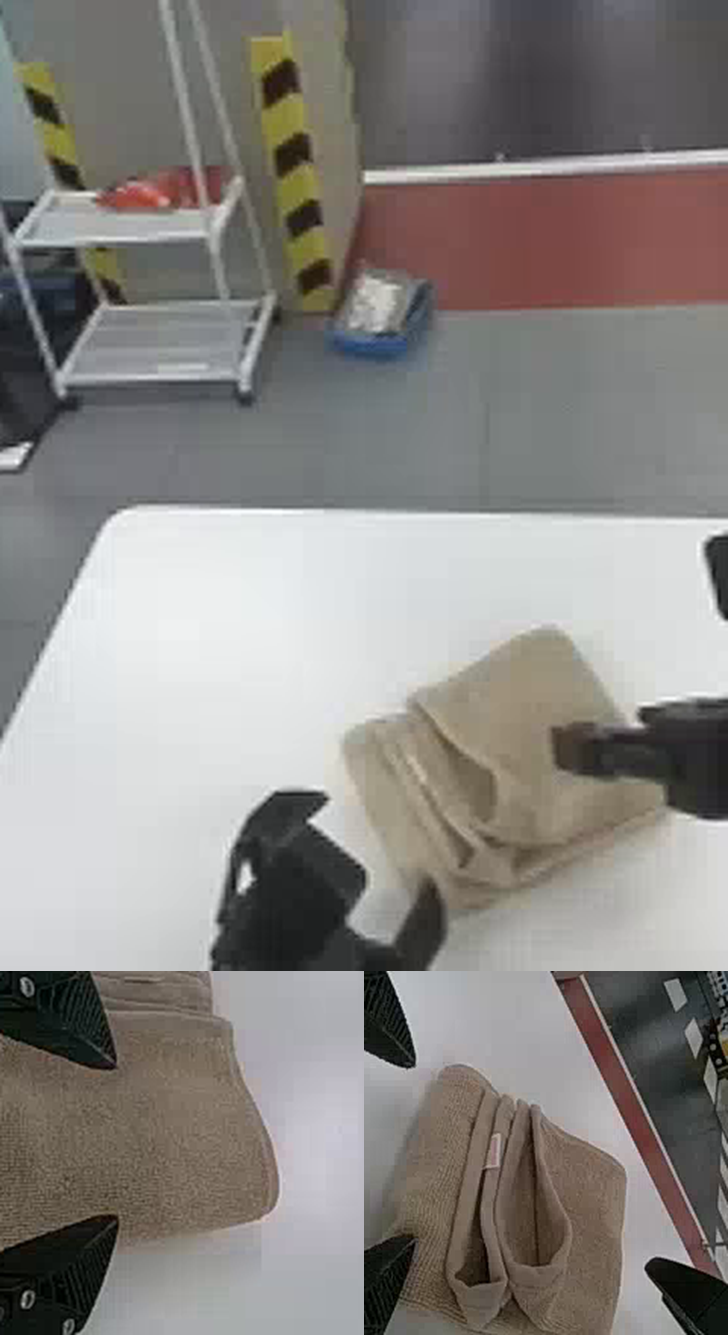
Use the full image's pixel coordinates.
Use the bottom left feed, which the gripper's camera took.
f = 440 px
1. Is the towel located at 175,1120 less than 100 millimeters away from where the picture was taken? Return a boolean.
False
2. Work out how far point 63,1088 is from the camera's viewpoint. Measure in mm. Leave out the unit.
264
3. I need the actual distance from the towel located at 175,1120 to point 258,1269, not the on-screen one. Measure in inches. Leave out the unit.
5
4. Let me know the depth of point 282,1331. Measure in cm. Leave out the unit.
33
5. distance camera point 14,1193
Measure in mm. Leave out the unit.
242
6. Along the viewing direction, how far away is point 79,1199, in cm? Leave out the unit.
25
